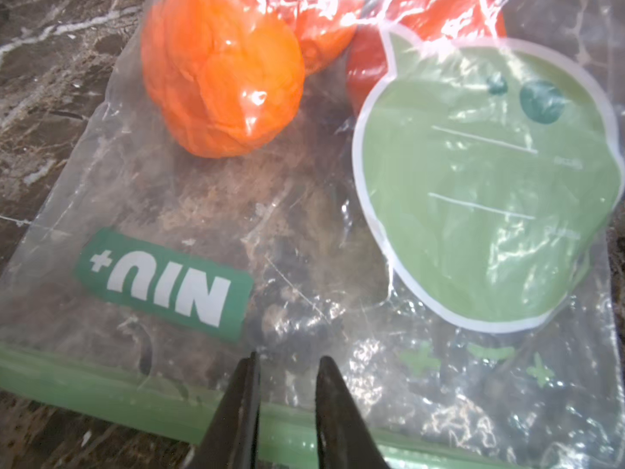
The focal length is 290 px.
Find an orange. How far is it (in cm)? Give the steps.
Location: (221, 52)
Opposite edges: (156, 103), (289, 28)
Size in pixels = √((289 − 156)² + (103 − 28)²) = 153 px
Real size ≈ 6.0 cm
Distance from the camera = focal length × real size ÷ size in pixels = 290 × 6.0 ÷ 153 = 11.4 cm
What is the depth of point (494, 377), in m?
0.139
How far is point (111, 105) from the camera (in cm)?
15.8
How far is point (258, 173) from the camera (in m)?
0.157
